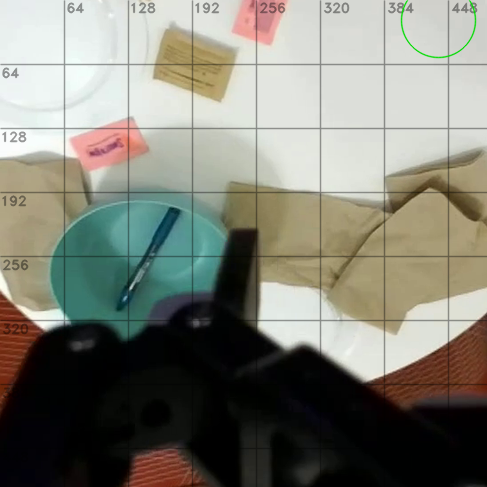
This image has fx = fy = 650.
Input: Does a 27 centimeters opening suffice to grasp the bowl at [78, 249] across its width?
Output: yep
